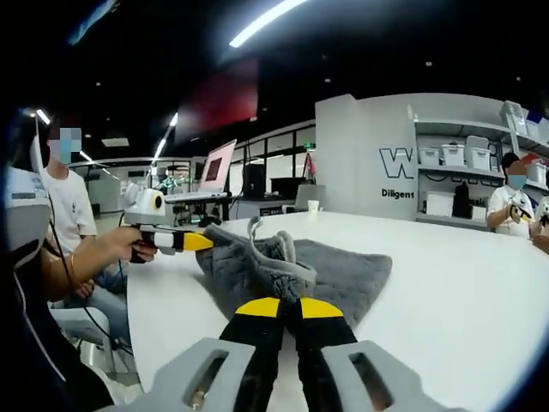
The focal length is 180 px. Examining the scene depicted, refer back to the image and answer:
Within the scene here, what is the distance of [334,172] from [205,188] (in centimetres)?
270.6

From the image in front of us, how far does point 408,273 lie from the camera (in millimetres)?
269

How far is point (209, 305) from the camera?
20.0cm

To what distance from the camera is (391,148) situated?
8.550 feet

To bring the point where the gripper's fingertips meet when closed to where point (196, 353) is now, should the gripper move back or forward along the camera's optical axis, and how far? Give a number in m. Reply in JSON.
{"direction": "back", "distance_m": 0.081}

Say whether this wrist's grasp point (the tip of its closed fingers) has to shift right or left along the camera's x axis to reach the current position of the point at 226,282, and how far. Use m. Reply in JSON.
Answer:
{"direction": "left", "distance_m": 0.081}

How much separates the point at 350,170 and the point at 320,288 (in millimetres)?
3104

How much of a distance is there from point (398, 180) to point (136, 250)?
3317 mm

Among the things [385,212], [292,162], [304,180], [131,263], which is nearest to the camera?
[131,263]

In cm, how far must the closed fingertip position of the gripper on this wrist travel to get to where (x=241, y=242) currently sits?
12.9

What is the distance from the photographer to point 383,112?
2.571 metres

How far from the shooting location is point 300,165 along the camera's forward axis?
451.5 centimetres

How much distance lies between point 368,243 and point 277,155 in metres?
4.817

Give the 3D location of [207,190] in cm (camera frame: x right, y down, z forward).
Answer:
(-38.6, -11.7, 86.9)

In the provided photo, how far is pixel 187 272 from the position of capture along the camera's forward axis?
0.944 feet

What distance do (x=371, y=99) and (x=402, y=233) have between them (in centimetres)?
332.8

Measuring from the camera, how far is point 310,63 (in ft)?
7.114

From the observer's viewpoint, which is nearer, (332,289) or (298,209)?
(332,289)

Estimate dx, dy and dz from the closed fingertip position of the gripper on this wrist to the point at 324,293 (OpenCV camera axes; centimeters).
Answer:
(4.4, 5.0, 8.9)

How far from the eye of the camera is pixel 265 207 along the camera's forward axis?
266.9cm

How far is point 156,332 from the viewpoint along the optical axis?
0.421 ft

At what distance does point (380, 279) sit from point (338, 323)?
0.210 m

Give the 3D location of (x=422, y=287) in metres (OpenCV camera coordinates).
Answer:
(0.231, 0.122, 0.212)

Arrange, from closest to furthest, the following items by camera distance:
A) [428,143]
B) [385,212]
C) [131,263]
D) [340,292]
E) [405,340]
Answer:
[405,340]
[340,292]
[131,263]
[428,143]
[385,212]

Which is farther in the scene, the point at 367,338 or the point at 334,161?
the point at 334,161

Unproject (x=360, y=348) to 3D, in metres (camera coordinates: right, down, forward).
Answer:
(0.030, 0.051, 0.049)

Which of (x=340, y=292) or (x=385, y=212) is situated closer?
(x=340, y=292)
